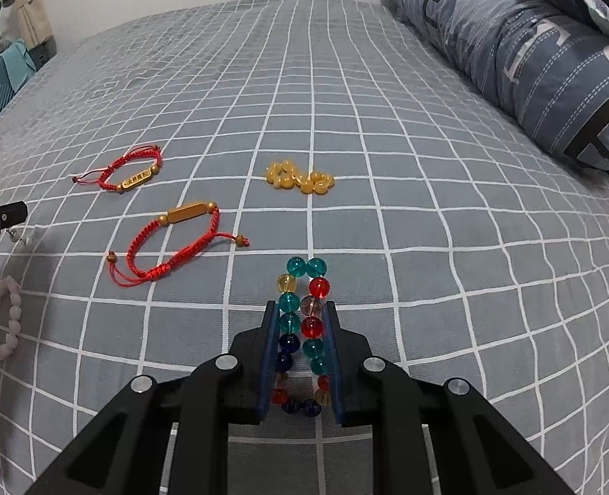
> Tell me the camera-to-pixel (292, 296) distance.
Estimated at 0.126 m.
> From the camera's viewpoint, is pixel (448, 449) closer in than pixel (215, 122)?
yep
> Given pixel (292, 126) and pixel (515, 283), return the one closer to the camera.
Pixel (515, 283), I think.
